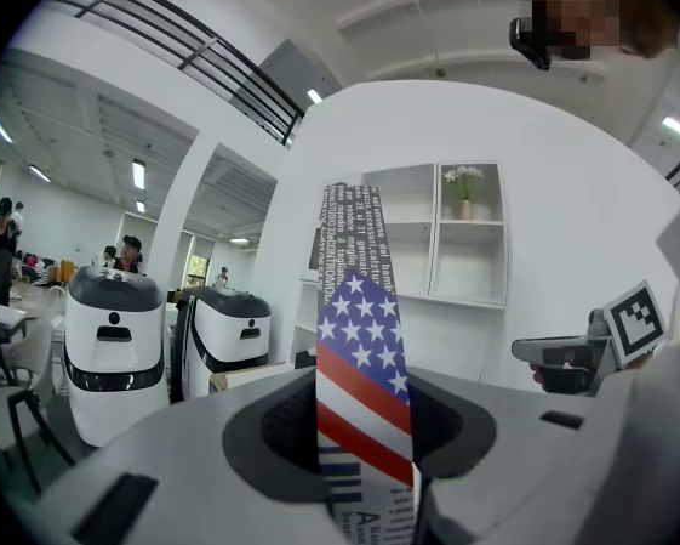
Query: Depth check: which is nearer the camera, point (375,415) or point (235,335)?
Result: Point (375,415).
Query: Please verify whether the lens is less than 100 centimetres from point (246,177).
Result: No.
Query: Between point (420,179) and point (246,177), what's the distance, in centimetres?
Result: 220 centimetres.
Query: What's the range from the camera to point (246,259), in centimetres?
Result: 556 centimetres.
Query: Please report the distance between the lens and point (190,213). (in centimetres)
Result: 362 centimetres.
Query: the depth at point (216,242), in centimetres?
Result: 595 centimetres.
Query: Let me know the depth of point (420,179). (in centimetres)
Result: 86 centimetres.
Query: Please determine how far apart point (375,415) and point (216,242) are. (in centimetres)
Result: 747 centimetres.
